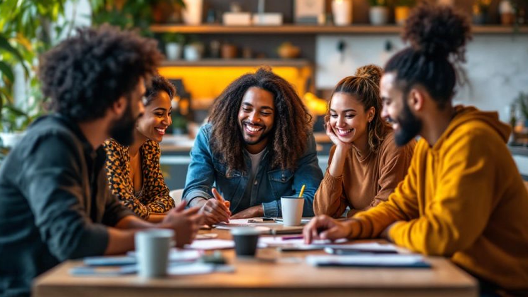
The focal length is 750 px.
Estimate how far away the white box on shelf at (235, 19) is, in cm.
714.8
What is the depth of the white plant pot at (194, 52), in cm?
717.6
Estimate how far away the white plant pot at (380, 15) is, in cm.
707.8
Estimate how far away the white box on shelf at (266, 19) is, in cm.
710.9
